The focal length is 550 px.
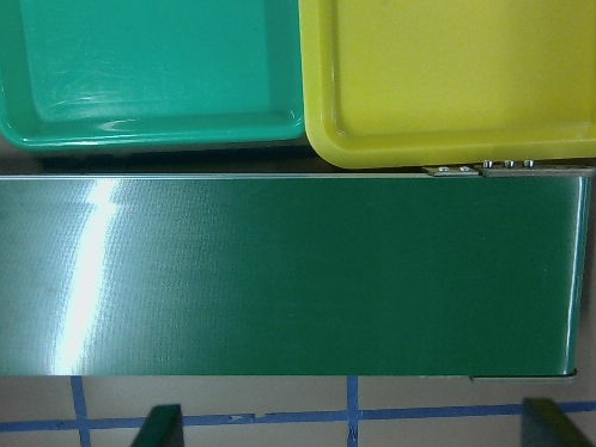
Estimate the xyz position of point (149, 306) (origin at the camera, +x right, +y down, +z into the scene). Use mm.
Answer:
(-111, 62, 417)

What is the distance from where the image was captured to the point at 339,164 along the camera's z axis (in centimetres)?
42.2

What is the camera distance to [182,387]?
1.651 ft

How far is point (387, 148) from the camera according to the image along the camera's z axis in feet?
1.38

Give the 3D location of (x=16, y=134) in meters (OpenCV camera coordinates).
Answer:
(-0.217, -0.069, 0.430)

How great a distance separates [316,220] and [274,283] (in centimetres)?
5.7

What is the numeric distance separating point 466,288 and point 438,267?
2.7cm

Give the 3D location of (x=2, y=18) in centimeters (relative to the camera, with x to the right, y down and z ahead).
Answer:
(-22.3, -15.6, 42.0)

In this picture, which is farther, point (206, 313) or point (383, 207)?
point (206, 313)

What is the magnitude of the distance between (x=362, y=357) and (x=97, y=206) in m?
0.22

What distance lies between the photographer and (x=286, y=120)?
0.43 meters

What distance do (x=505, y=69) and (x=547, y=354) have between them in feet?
0.73

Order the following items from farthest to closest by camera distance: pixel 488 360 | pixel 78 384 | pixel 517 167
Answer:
pixel 78 384 → pixel 488 360 → pixel 517 167

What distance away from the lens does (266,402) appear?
50.4cm

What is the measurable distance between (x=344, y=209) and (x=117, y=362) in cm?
21.0

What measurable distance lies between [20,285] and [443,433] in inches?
14.90

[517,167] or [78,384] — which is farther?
[78,384]

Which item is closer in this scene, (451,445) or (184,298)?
(184,298)

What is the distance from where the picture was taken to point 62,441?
51.9cm

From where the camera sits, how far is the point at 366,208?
1.277 ft

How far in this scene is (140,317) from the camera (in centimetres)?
41.9

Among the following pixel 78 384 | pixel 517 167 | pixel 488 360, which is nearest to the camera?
pixel 517 167

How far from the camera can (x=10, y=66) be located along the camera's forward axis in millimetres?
427
